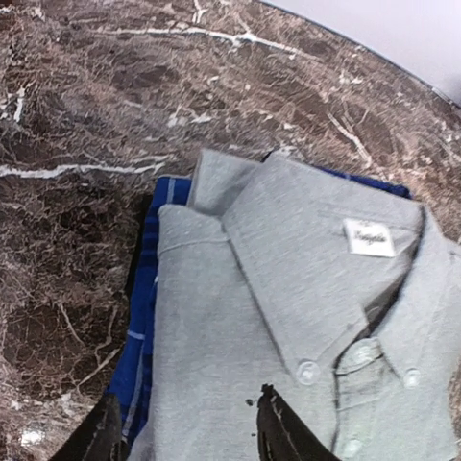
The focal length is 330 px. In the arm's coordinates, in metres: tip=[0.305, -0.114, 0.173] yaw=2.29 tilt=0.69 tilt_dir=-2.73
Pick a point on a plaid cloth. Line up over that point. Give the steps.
Plaid cloth: pixel (132, 379)
Spot straight below the gripper: (165, 378)
Error right in the picture: about -0.011 m
Error up in the picture: about -0.010 m
Picture right, in the arm's axes = (cos(yaw), sin(yaw)) = (cos(2.29), sin(2.29)) = (-0.659, 0.752)
Picture up, in the arm's axes = (-sin(yaw), cos(yaw)) = (-0.752, -0.659)
Move = error right * picture right + error up * picture up = -0.011 * (-0.659, 0.752) + (-0.010) * (-0.752, -0.659) = (0.015, -0.002) m
Goal = tip + move = (0.305, -0.114) + (0.015, -0.002) = (0.320, -0.116) m
Distance to move = sqrt(0.015^2 + (-0.002)^2) = 0.015 m
Lined up before moving (within 0.02 m)? 0.015 < 0.02, so yes
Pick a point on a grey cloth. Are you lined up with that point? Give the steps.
Grey cloth: pixel (266, 300)
Spot straight below the gripper: (165, 378)
Error right in the picture: about 0.049 m
Error up in the picture: about 0.034 m
Picture right, in the arm's axes = (cos(yaw), sin(yaw)) = (cos(2.29), sin(2.29)) = (-0.659, 0.752)
Picture up, in the arm's axes = (-sin(yaw), cos(yaw)) = (-0.752, -0.659)
Move = error right * picture right + error up * picture up = 0.049 * (-0.659, 0.752) + 0.034 * (-0.752, -0.659) = (-0.058, 0.014) m
Goal = tip + move = (0.305, -0.114) + (-0.058, 0.014) = (0.247, -0.100) m
Distance to move = sqrt((-0.058)^2 + 0.014^2) = 0.060 m
Lined up (within 0.02 m)? 0.060 >= 0.02, so no
